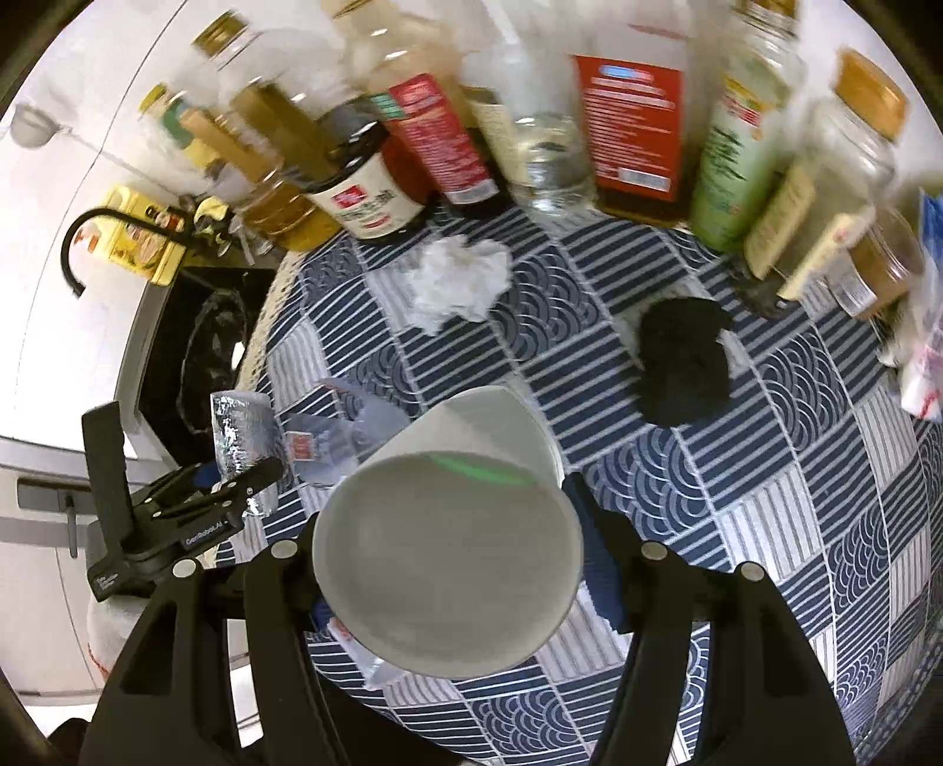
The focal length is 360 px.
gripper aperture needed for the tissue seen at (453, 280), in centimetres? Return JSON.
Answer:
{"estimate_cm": 7.2}
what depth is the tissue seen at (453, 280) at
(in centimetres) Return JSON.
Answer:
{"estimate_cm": 23.5}
